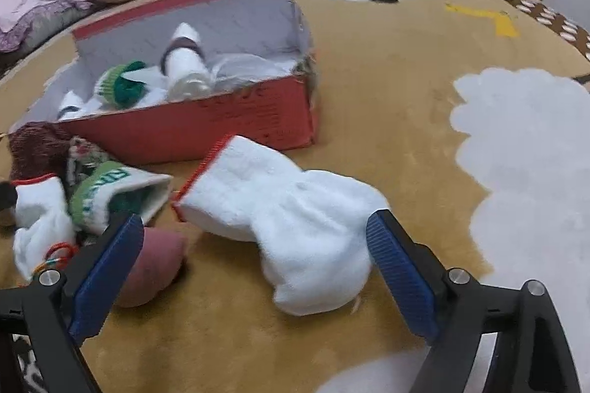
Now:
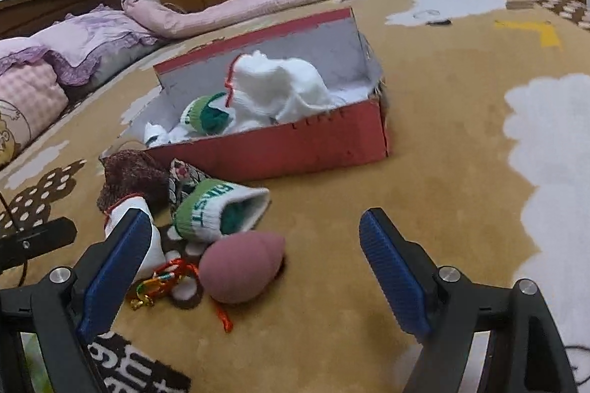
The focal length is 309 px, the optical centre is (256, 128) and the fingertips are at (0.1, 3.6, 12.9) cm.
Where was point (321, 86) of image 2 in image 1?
[245, 58]
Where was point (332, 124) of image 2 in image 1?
[248, 102]
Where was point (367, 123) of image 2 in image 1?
[289, 103]
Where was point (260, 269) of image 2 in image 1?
[157, 271]
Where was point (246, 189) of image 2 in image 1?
[145, 175]
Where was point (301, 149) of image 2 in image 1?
[213, 129]
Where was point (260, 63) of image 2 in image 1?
[182, 32]
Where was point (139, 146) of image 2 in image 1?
[48, 120]
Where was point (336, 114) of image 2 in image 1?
[252, 92]
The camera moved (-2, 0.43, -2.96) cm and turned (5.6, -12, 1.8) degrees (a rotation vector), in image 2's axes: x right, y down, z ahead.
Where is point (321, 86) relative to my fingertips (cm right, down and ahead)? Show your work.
Match in image 1: (245, 58)
Lens distortion: too large to triangulate
Depth ≈ 21.2 cm
Right of the camera = (x - centre x) × depth / focal length = (321 - 256) × 21.2 / 309 = 4.5 cm
Down from the camera = (y - centre y) × depth / focal length = (86 - 128) × 21.2 / 309 = -2.9 cm
From the fingertips = (right, down, depth) - fingertips = (4.5, -2.9, 21.2) - (0.1, 3.6, 12.9) = (4.4, -6.5, 8.3) cm
Between the fingers? no
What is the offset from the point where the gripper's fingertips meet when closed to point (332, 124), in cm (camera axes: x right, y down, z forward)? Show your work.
Match in image 1: (248, 102)
Lens distortion: too large to triangulate
Depth ≈ 20.9 cm
Right of the camera ≈ 5.3 cm
Down from the camera ≈ -0.2 cm
From the fingertips = (right, down, depth) - fingertips = (5.3, -0.2, 20.9) - (0.1, 3.6, 12.9) = (5.2, -3.8, 8.0) cm
Between the fingers? no
